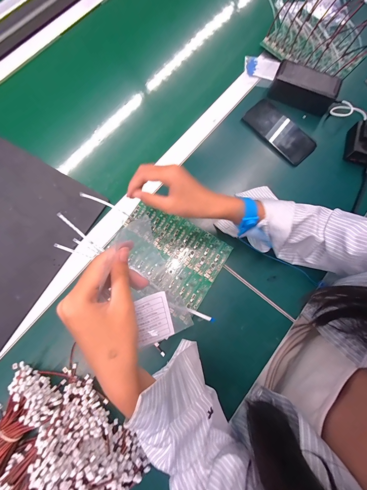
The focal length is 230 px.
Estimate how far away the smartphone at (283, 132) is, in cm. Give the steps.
Edges: (252, 107), (307, 157)
True span across the view ≈ 15.9 cm
Apparent span = √((307 - 252)² + (157 - 107)²) = 74 px
Distance = focal length × true span / apparent span = 230 × 15.9 / 74 = 49.4 cm
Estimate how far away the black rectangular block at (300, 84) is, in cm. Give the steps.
Edges: (274, 77), (335, 99)
True span across the view ≈ 13.8 cm
Apparent span = √((335 - 274)² + (99 - 77)²) = 65 px
Distance = focal length × true span / apparent span = 230 × 13.8 / 65 = 48.8 cm
